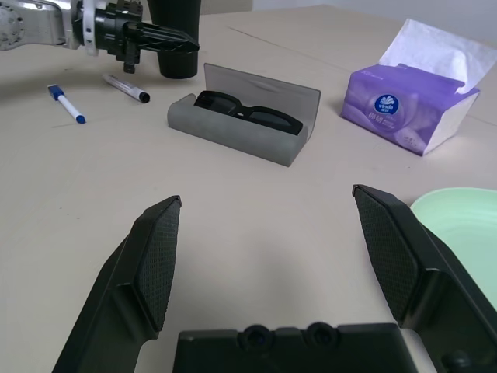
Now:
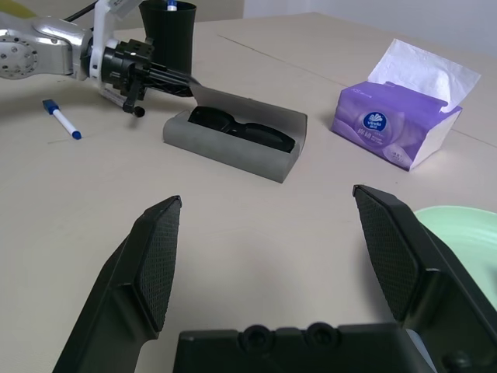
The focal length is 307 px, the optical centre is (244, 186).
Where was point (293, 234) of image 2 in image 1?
[300, 217]
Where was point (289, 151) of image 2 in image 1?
[296, 134]
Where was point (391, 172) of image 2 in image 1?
[404, 157]
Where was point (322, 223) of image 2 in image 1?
[331, 206]
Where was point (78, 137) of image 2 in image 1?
[82, 121]
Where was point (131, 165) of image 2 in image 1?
[135, 148]
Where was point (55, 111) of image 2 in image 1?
[60, 97]
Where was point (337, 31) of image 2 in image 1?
[347, 21]
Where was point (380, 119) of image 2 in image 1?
[392, 101]
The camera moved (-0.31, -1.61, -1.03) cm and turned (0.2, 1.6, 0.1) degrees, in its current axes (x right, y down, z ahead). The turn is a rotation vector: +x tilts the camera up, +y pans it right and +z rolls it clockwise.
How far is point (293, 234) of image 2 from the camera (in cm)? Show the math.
Match in image 1: (300, 217)
Lens distortion: small
Corrected for the turn = (300, 217) rotated by (-0.2, -1.6, -0.1) degrees = (291, 218)
Disparity in y = 218 - 234 = -16 px
Pixels from centre = 218 - 186 = 32 px
Depth = (focal length * move down - pixels from centre * move ahead) / disparity = (307 * (-1.61) - 32 * (-1.03)) / (-16) = (-494.27 - (-32.96)) / (-16) = -461.31 / (-16) = 28.8 cm
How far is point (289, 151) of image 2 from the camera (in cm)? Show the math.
Match in image 1: (296, 134)
Lens distortion: small
Corrected for the turn = (296, 134) rotated by (-0.2, -1.6, -0.1) degrees = (287, 135)
Disparity in y = 135 - 151 = -16 px
Pixels from centre = 135 - 186 = -51 px
Depth = (focal length * move down - pixels from centre * move ahead) / disparity = (307 * (-1.61) - (-51) * (-1.03)) / (-16) = (-494.27 - 52.53) / (-16) = -546.8 / (-16) = 34.2 cm
